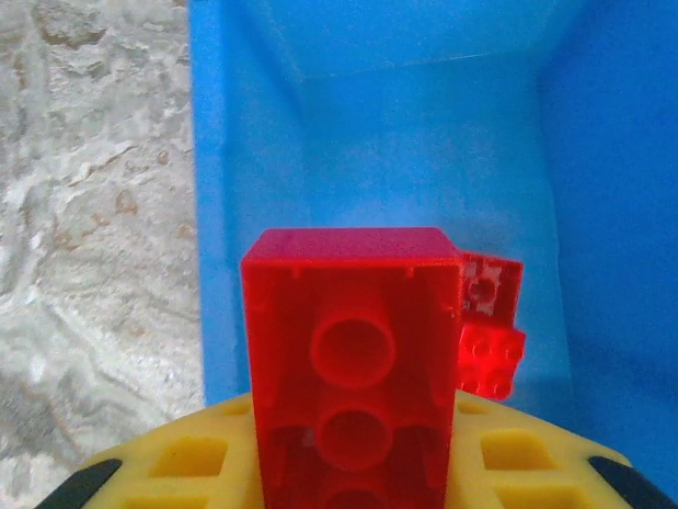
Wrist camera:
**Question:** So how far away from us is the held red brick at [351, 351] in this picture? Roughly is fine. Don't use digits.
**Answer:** six centimetres

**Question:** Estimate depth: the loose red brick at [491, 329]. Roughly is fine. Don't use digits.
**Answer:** eighteen centimetres

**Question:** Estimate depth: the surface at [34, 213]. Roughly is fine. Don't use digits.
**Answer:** twenty-six centimetres

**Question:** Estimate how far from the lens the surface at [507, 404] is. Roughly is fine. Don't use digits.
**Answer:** twenty-one centimetres

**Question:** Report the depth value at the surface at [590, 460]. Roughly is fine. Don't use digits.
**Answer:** six centimetres

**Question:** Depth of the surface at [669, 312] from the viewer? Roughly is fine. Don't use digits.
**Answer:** fourteen centimetres

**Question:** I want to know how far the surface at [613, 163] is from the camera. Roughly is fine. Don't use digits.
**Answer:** sixteen centimetres

